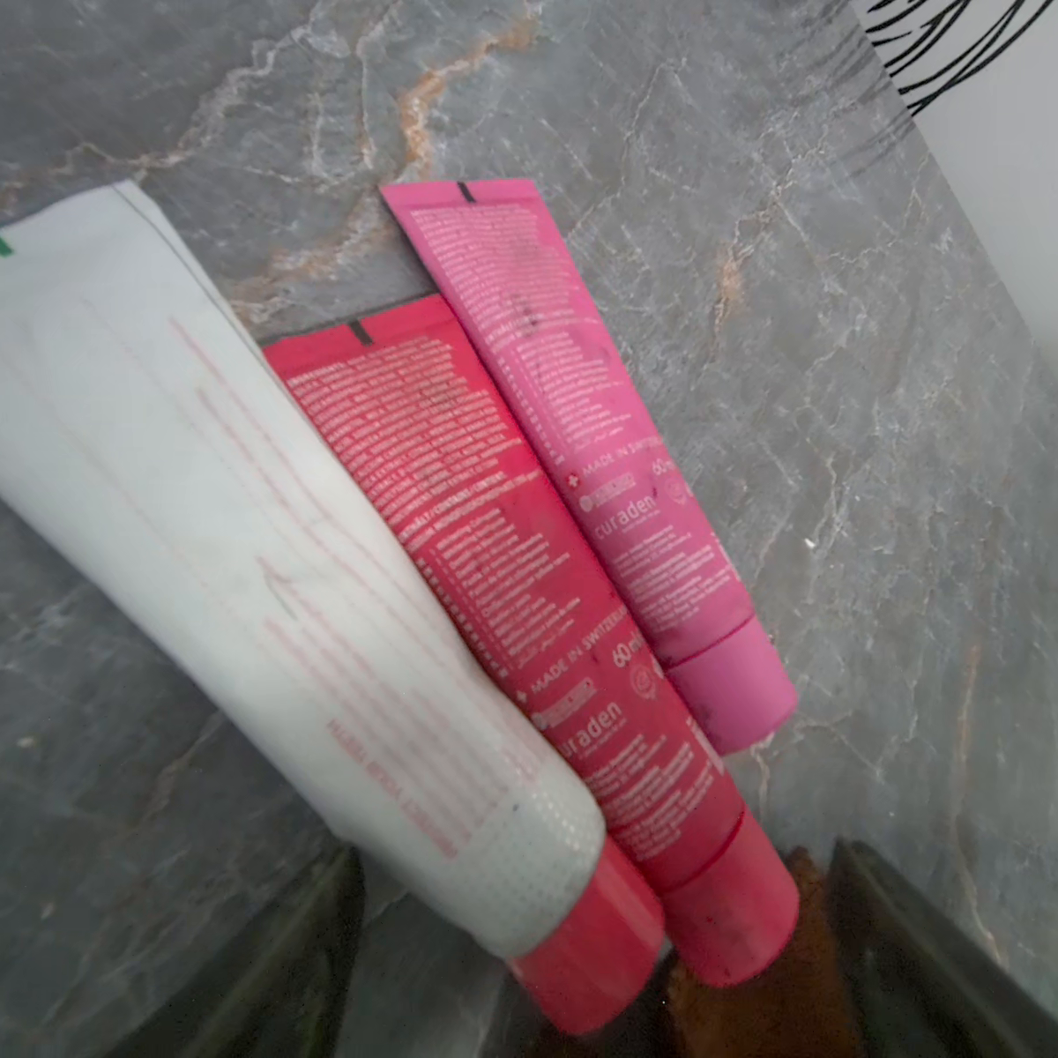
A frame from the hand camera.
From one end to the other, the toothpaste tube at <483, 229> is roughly 0.151 m.
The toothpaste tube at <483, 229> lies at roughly 0.151 m from the camera.
